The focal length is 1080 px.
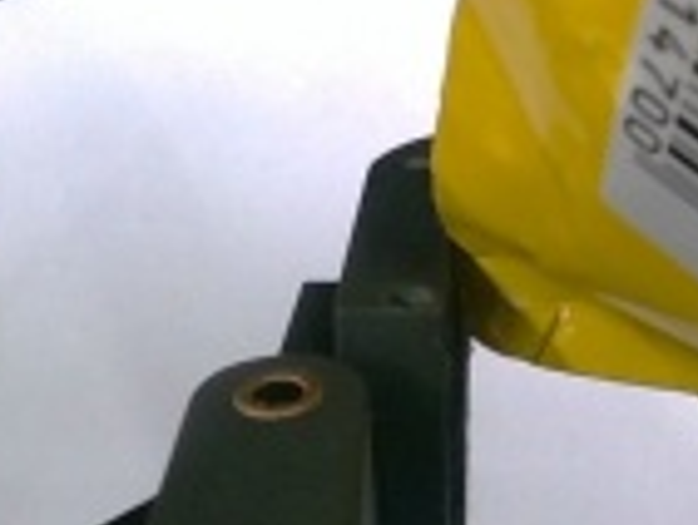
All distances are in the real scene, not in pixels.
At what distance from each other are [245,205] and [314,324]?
0.705 feet

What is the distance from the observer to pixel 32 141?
1.131ft

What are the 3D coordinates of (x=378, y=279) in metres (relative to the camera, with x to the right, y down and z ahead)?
(0.003, 0.001, 0.086)

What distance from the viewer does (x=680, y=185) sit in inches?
2.47

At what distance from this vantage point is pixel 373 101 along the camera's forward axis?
31.5 centimetres

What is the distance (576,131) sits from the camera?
6.8 centimetres

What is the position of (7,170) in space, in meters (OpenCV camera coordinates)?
(-0.101, -0.028, 0.339)

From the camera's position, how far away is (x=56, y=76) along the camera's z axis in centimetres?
36.3

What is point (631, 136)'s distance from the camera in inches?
2.52

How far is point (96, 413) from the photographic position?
27.1 cm

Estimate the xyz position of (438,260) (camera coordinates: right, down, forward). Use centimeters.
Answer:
(0.7, 0.0, 8.7)

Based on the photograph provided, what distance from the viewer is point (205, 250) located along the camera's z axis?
0.296 meters

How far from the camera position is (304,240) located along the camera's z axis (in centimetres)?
28.8
